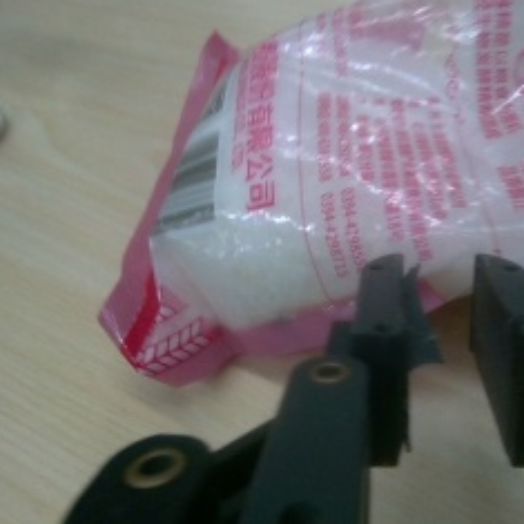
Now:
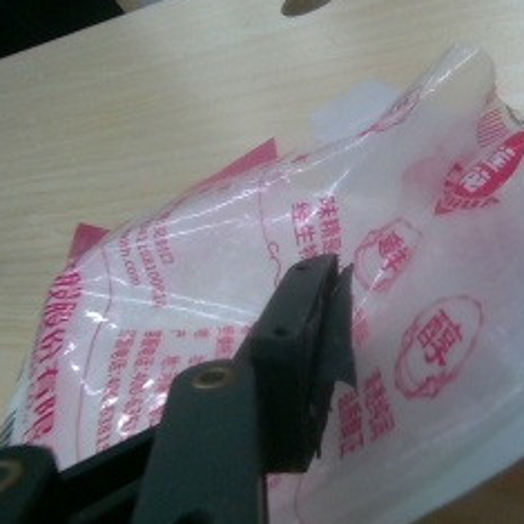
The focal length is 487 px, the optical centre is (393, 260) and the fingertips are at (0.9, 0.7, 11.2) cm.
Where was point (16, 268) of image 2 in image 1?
[104, 58]
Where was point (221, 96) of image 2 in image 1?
out of view
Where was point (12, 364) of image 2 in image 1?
[104, 136]
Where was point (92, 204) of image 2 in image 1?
[187, 24]
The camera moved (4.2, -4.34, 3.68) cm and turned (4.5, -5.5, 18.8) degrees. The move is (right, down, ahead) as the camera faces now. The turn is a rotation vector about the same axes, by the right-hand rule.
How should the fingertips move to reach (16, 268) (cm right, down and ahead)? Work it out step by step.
Match in image 1: (104, 58)
Lens distortion: small
With the camera's turn undone = (104, 58) rotated by (-4.5, 5.5, -18.8) degrees = (129, 198)
Shift in x = 129 - 16 = 113 px
Pixels from centre = 129 - 393 = -264 px
Depth = (focal length * move right - pixels from centre * move ahead) / shift = (487 * 4.2 - (-264) * 3.68) / 113 = (2045.4 - (-971.52)) / 113 = 3016.92 / 113 = 26.7 cm
Right of the camera ~ -20.9 cm
Down from the camera ~ 0.4 cm
Offset = (right, down, depth) - fingertips = (-20.9, 0.4, 26.7) - (0.9, 0.7, 11.2) = (-21.8, -0.3, 15.5) cm
Is that point where the fingertips would close? no
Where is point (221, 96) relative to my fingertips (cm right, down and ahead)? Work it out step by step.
Match in image 1: out of view, so can't triangulate
Estimated depth ~ 28.7 cm
Right of the camera = (x - centre x) * depth / focal length = (221 - 393) * 28.7 / 487 = -10.1 cm
Down from the camera = (y - centre y) * depth / focal length = (96 - 260) * 28.7 / 487 = -9.7 cm
Offset = (right, down, depth) - fingertips = (-10.1, -9.7, 28.7) - (0.9, 0.7, 11.2) = (-11.0, -10.4, 17.5) cm
Is that point where the fingertips would close? no
